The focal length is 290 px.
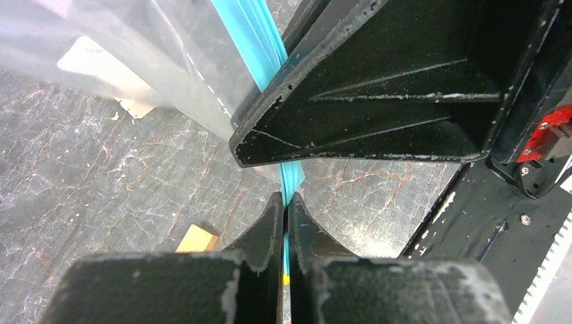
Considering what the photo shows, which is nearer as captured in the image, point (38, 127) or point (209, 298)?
point (209, 298)

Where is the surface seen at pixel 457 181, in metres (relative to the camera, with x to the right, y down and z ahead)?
(0.193, 0.021, 0.334)

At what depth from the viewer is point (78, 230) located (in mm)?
306

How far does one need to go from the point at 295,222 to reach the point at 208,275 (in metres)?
0.07

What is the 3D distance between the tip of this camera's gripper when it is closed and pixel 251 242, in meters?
0.07

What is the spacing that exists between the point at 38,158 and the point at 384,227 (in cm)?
39.5

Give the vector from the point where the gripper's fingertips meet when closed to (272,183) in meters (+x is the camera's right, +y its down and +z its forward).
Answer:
(-0.018, 0.004, 0.179)

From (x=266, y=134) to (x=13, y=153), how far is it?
38.9 cm

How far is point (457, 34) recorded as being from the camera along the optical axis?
2.81 inches

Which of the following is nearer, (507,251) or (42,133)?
(507,251)

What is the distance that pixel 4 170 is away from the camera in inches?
12.73

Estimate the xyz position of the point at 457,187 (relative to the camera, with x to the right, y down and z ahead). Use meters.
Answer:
(0.190, 0.029, 0.330)

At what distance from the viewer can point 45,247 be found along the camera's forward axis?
0.986ft

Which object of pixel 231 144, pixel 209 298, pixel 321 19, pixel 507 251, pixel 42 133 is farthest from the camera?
pixel 42 133

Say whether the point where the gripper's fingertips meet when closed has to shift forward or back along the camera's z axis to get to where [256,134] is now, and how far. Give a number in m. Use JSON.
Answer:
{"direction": "back", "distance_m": 0.057}

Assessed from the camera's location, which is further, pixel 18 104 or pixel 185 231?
pixel 18 104

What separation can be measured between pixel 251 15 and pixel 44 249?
355mm

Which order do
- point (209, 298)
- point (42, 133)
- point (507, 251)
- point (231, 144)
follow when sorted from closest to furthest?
point (209, 298), point (231, 144), point (507, 251), point (42, 133)

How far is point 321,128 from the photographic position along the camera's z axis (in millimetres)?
93

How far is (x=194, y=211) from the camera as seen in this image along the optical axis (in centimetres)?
31.5

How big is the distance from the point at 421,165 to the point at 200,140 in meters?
0.26

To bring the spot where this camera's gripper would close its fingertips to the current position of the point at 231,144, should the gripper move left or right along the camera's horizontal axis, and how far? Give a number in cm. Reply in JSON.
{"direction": "left", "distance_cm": 1.8}

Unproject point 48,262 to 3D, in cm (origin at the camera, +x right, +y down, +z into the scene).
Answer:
(-24.8, 10.2, 29.7)

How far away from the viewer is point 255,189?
1.064 ft

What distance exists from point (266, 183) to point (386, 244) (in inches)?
5.70

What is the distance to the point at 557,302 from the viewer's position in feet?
0.97

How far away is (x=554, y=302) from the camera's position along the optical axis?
0.30 metres
